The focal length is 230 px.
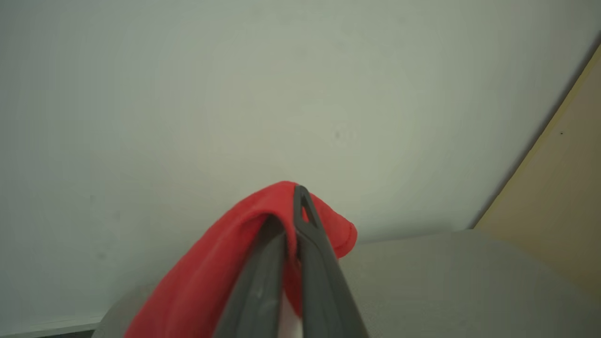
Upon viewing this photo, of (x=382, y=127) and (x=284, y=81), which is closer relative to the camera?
(x=284, y=81)

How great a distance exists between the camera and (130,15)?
0.24 meters

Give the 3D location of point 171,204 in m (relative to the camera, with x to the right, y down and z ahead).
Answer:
(-0.222, 0.030, 0.379)

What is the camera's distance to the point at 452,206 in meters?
0.67

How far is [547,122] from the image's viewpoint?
60.2 cm

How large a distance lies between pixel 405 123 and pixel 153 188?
1.568 ft

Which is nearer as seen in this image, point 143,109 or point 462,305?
point 143,109

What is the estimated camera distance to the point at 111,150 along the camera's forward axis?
30.9 centimetres

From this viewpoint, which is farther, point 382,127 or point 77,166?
point 382,127

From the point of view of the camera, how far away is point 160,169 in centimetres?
34.4

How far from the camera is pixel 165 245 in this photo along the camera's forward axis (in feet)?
1.36

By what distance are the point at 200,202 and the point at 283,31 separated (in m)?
0.30

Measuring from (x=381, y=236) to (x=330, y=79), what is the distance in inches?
17.53

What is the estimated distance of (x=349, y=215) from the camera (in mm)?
540

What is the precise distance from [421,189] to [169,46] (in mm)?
594

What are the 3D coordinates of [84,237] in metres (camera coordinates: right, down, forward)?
(-0.358, 0.084, 0.354)

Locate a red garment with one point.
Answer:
(211, 277)

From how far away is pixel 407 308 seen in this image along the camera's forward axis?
0.34m
